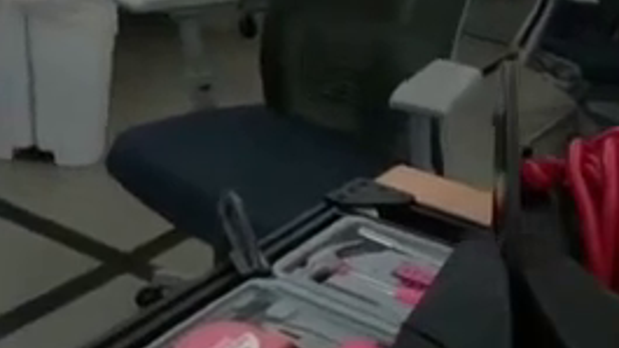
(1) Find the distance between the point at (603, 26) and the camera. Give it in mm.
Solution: 3012 mm
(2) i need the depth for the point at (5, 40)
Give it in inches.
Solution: 93.5 in
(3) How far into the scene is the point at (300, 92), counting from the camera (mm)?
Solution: 1652 mm
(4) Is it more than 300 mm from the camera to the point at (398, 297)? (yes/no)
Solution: Yes
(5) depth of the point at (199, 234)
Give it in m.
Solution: 1.307 m
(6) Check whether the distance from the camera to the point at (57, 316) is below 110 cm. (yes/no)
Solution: No
